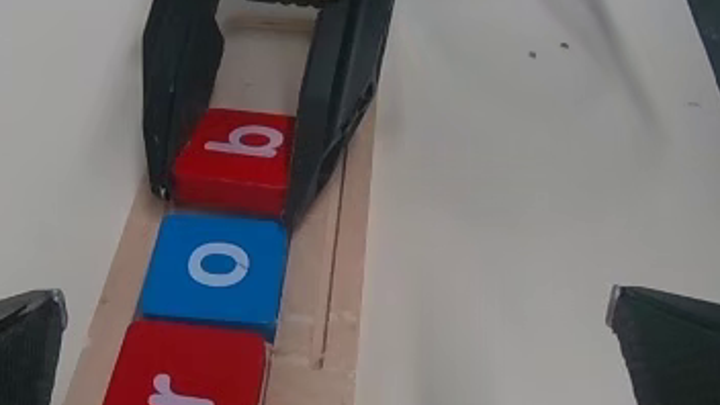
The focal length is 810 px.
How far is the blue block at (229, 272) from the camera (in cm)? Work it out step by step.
Actual size ~ 3.1 cm
Edge pixels: (153, 257), (281, 283)
Apparent size = sqrt((281 - 153)**2 + (283 - 257)**2) = 131 px
Depth = focal length * actual size / apparent size = 810 * 3.1 / 131 = 19.2 cm
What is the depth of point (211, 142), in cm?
20.7
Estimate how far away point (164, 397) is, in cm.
16.5
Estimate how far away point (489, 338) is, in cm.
18.7
